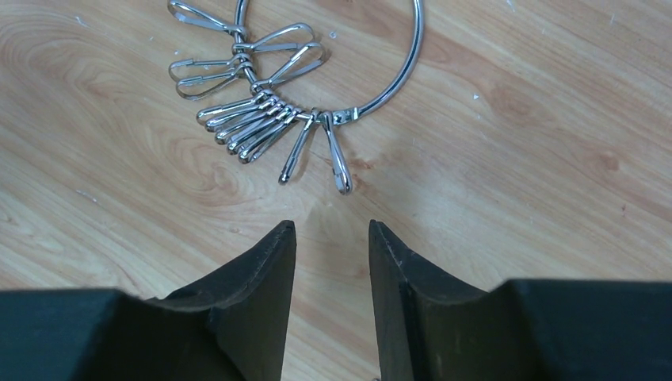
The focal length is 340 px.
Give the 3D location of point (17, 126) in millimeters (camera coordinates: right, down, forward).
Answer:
(-169, -33, 181)

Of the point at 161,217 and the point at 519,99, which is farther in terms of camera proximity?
the point at 161,217

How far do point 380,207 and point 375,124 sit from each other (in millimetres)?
39

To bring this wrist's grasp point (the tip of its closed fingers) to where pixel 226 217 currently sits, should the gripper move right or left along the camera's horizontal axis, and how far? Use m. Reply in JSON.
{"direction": "left", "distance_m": 0.048}

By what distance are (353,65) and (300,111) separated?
1.24 inches

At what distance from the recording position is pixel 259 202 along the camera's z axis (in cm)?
16.9

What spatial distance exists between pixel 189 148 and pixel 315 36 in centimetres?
8.1

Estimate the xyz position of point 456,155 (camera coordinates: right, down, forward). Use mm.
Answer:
(56, -15, 154)

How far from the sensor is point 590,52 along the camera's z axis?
0.460 ft

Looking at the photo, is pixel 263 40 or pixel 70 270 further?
pixel 70 270

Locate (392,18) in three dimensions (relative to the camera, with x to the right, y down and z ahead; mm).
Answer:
(26, -74, 148)

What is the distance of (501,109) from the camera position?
14.8 cm

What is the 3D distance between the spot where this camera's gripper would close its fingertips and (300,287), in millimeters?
42

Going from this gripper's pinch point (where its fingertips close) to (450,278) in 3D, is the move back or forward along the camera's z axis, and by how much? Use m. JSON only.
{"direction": "back", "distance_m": 0.065}

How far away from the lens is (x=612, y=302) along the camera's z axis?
3.3 cm

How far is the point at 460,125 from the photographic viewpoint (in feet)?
0.497

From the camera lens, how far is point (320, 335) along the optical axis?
0.176 meters

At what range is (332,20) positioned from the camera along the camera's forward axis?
152 mm

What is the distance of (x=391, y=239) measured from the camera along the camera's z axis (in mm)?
117

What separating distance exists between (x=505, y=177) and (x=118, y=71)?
193mm

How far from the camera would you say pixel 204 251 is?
177 millimetres

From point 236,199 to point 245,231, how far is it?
17 mm

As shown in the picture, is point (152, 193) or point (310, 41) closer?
point (310, 41)

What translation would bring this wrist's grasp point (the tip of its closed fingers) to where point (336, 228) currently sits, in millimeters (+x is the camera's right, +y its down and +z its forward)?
(8, 2, 17)

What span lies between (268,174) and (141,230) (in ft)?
0.255
